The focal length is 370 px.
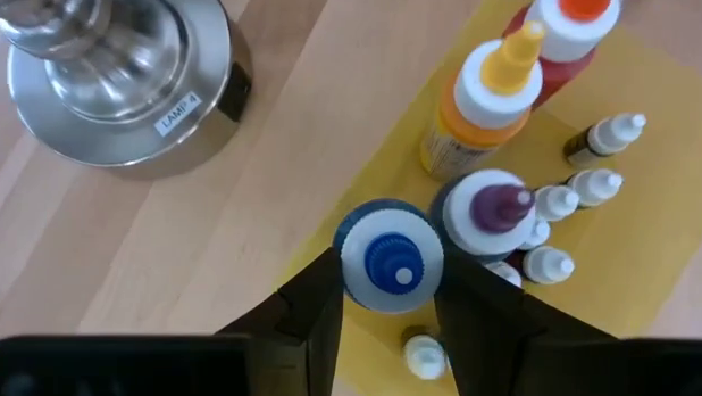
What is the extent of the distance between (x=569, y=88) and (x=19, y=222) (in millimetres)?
366

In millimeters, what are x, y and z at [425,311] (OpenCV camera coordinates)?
(42, 65, 208)

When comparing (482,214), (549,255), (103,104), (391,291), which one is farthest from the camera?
(103,104)

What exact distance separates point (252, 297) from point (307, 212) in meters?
0.061

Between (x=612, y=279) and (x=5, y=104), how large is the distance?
1.343ft

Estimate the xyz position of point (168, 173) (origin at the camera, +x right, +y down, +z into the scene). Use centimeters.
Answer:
(-11.3, -1.5, 22.8)

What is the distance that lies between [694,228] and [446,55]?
0.616 ft

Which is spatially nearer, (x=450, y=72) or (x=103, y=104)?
(x=103, y=104)

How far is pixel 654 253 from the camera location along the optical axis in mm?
218

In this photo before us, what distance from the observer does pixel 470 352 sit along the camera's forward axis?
0.254 ft

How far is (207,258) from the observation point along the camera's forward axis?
22.6 cm

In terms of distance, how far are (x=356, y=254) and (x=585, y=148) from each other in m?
0.160

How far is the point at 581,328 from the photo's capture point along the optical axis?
2.41 inches

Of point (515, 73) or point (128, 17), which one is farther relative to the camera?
point (128, 17)

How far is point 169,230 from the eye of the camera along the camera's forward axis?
9.08 inches

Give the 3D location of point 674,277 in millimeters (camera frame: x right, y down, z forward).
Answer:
(194, 48, 215)

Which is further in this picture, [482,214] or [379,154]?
[379,154]

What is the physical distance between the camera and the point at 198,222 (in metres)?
0.231

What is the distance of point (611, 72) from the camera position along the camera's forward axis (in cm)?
24.2

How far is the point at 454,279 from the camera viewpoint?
0.086m

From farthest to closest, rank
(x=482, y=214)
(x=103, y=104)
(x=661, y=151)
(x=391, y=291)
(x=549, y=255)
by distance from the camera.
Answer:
(x=661, y=151) > (x=103, y=104) > (x=549, y=255) > (x=482, y=214) > (x=391, y=291)

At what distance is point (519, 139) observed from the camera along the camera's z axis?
8.88 inches

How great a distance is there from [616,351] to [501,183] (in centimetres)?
7.9
